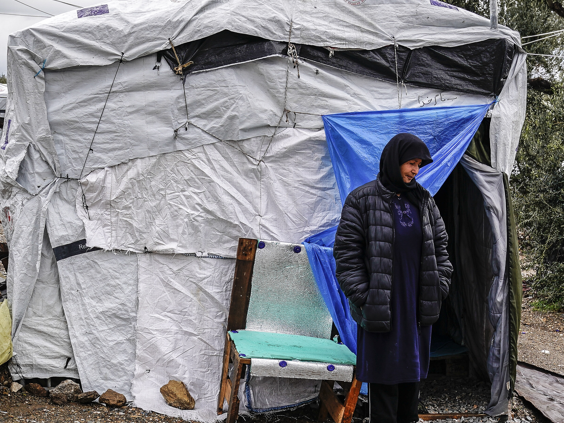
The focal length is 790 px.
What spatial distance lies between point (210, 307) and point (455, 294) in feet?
7.23

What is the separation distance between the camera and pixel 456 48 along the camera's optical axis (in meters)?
6.18

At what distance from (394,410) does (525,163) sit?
7.59 meters

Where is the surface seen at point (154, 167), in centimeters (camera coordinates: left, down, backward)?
(96, -33, -597)

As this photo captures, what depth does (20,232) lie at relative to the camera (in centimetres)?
590

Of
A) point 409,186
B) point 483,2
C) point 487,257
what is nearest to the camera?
point 409,186

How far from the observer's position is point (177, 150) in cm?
593

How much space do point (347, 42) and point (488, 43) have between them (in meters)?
1.11

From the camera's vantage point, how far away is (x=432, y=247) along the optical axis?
17.0 ft

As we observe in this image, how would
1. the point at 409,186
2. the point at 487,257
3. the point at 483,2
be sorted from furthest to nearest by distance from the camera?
the point at 483,2 > the point at 487,257 > the point at 409,186

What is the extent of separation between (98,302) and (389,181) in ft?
7.81

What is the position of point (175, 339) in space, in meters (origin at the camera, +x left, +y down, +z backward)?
(0.80, 0.95, -5.82)

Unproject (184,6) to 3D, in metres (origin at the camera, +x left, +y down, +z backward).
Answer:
(0.72, -1.49, -5.84)

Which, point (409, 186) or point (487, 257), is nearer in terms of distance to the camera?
point (409, 186)

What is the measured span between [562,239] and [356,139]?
6.63 metres

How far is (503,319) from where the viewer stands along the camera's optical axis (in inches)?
235

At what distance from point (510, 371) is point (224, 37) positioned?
3.29 meters

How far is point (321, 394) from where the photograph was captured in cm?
563

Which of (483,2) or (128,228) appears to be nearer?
(128,228)

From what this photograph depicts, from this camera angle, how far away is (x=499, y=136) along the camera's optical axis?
6.20 meters

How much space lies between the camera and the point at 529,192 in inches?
456

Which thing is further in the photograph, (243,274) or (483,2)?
(483,2)

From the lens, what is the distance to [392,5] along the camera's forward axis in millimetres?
6118
